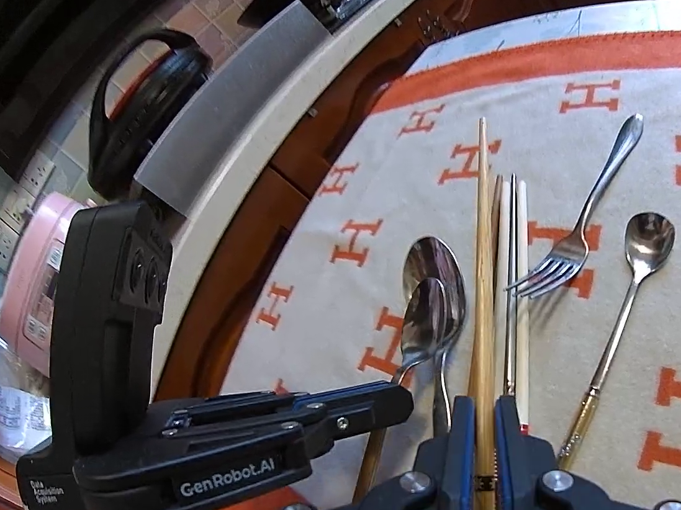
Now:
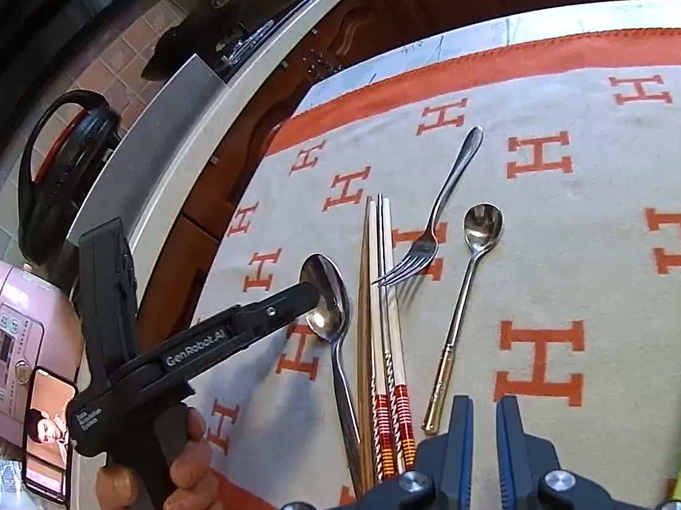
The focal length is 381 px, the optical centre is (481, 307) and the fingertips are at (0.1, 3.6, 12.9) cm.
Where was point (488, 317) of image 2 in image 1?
[647, 360]
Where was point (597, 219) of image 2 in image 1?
out of view
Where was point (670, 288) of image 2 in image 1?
out of view
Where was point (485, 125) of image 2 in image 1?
[646, 115]
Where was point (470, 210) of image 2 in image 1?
[636, 217]
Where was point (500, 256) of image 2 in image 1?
[667, 282]
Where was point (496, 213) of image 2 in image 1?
[667, 226]
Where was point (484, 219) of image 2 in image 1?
[653, 232]
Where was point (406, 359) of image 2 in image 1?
[533, 392]
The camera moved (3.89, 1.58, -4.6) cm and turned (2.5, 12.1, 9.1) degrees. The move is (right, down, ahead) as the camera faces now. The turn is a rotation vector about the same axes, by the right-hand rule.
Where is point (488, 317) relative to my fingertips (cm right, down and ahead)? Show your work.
Match in image 1: (647, 360)
Lens distortion: too large to triangulate
Depth by eye ≈ 21.3 cm
Right of the camera = (x - centre x) × depth / focal length = (488 - 481) × 21.3 / 381 = 0.4 cm
Down from the camera = (y - centre y) × depth / focal length = (317 - 307) × 21.3 / 381 = 0.6 cm
Offset = (right, down, depth) - fingertips = (0.4, 0.6, 21.3) - (0.1, 3.6, 12.9) = (0.3, -3.0, 8.4) cm
Between the fingers? no
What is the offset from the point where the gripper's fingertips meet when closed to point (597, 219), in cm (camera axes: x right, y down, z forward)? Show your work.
Match in image 1: out of view, so can't triangulate
Depth by eye ≈ 21.5 cm
Right of the camera ≈ 6.9 cm
Down from the camera ≈ -5.3 cm
Offset = (right, down, depth) - fingertips = (6.9, -5.3, 21.5) - (0.1, 3.6, 12.9) = (6.8, -8.9, 8.6) cm
Between the fingers? no
